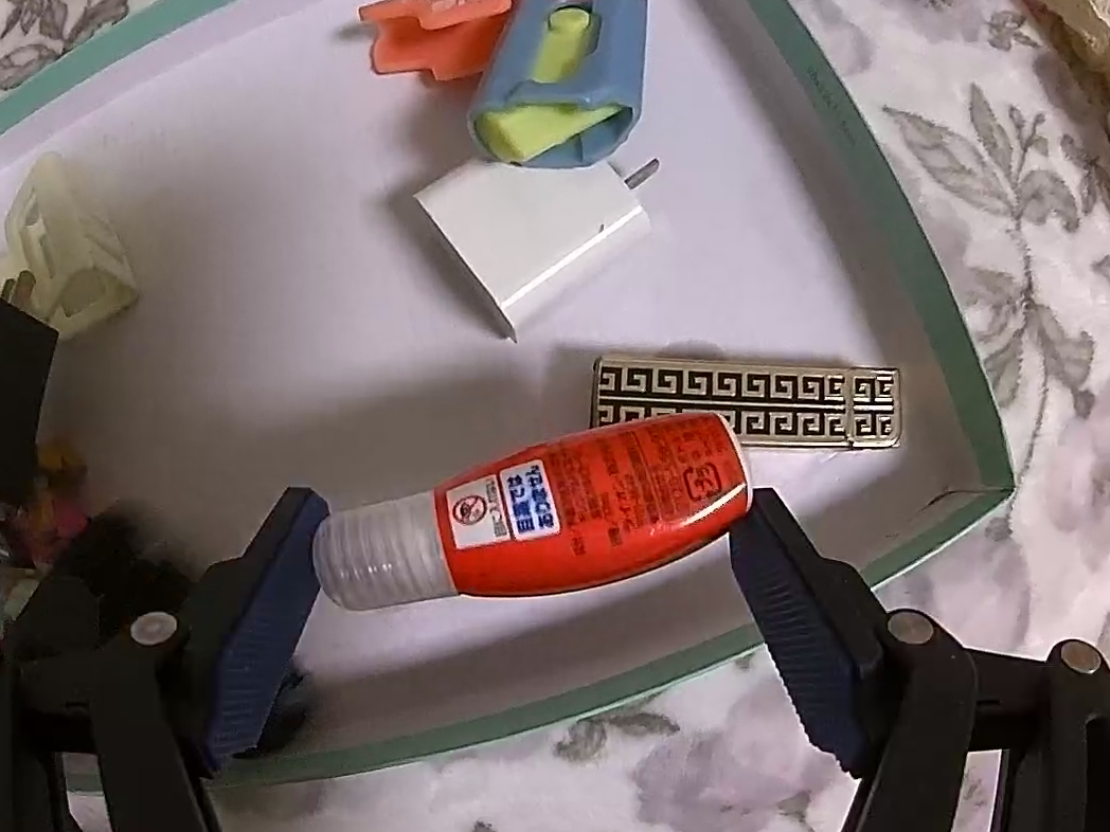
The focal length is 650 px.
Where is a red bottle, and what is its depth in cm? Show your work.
Pixel: (578, 505)
Edge pixels: (514, 452), (550, 596)
Size in pixels = √((550 - 514)² + (596 - 452)²) = 148 px
Real size ≈ 2.5 cm
Depth = focal length × real size / size in pixels = 650 × 2.5 / 148 = 11.0 cm
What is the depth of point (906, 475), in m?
0.155
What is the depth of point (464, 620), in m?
0.154
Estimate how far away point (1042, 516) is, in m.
0.150
